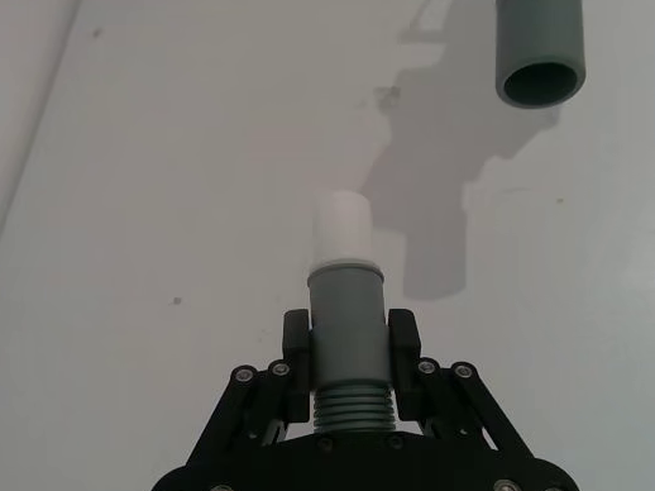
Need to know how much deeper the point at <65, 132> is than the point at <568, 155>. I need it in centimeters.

About 17.1 centimeters.

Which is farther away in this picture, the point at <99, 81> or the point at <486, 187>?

The point at <99, 81>.

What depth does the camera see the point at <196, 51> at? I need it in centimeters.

About 42.3 centimeters.

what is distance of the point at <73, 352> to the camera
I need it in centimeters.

About 33.0 centimeters.

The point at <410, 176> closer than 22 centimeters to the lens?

No.

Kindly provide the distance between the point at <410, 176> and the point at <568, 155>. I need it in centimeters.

About 8.8 centimeters.

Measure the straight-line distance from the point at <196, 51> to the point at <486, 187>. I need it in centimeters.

About 27.6 centimeters.

